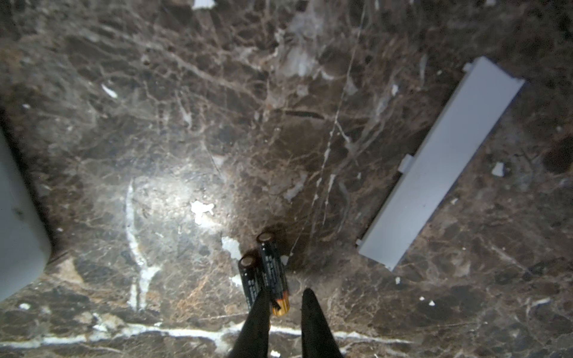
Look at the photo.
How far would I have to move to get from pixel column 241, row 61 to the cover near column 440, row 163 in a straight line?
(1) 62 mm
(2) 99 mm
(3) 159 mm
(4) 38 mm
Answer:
(2)
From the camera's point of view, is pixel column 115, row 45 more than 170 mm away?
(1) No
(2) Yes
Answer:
(1)
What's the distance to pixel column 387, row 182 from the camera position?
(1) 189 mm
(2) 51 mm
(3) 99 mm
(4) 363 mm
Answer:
(3)
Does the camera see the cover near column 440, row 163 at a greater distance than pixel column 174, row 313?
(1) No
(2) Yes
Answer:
(1)
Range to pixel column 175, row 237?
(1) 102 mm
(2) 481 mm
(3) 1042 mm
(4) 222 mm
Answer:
(1)
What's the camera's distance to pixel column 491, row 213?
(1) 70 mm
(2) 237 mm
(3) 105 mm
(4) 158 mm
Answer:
(3)
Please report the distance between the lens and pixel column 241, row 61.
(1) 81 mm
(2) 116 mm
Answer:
(1)
